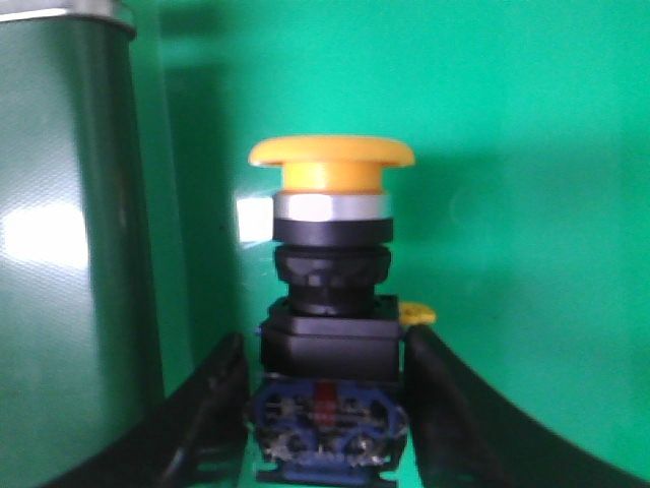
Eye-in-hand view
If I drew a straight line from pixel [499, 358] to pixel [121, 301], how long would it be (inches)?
5.3 inches

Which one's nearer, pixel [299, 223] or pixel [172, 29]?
Pixel [299, 223]

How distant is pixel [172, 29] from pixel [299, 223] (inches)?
4.5 inches

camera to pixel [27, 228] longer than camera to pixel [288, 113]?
No

